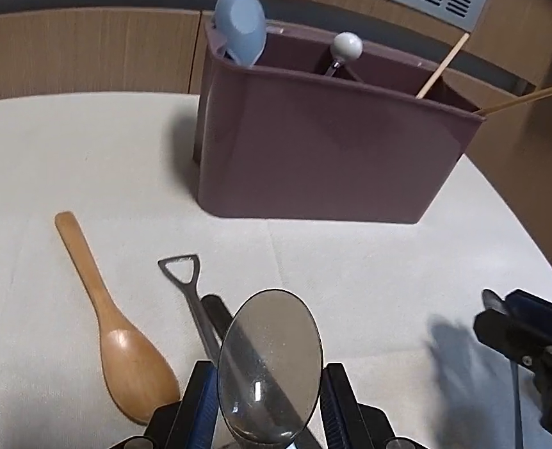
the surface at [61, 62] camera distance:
30.8 centimetres
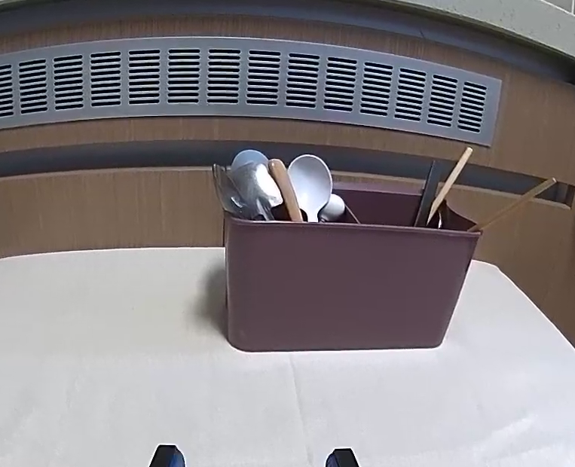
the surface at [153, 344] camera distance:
32.8 centimetres
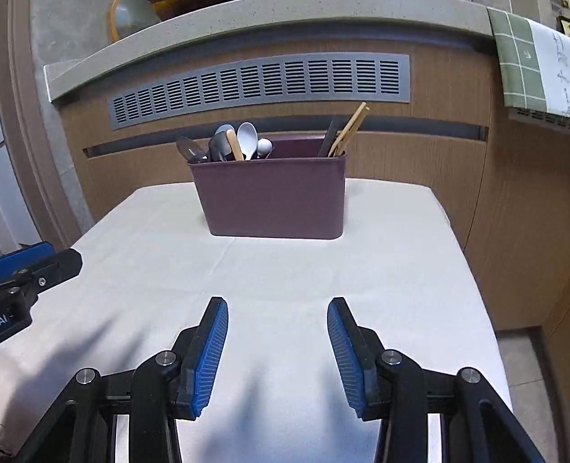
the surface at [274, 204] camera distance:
32.2 centimetres
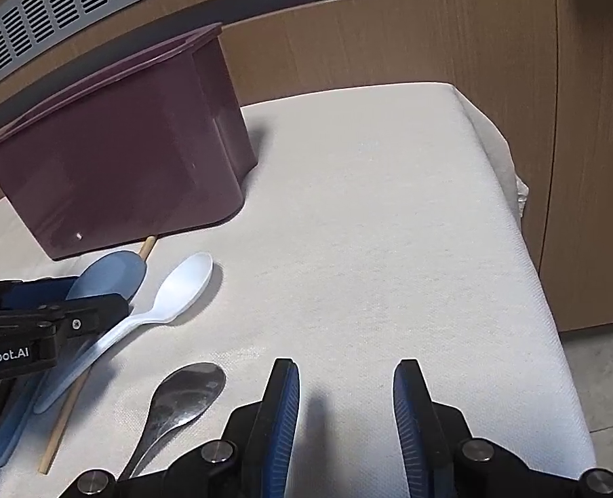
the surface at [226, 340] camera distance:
18.2 centimetres
